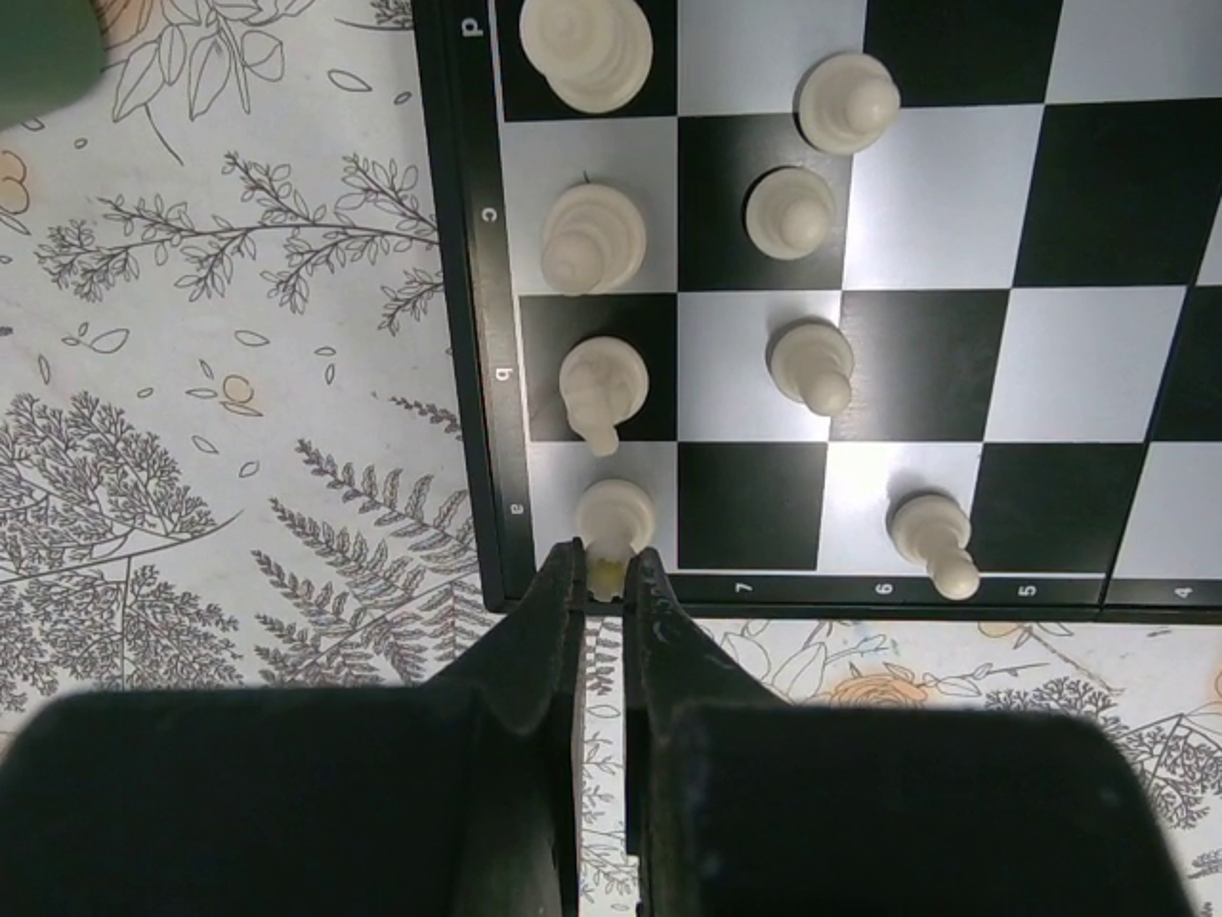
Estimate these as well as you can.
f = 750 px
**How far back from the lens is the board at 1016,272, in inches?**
That's 5.5 inches.

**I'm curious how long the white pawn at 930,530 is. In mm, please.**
It's about 22 millimeters long.

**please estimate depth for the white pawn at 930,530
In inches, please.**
6.1 inches from the camera.

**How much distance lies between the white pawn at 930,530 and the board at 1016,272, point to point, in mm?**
~53 millimeters

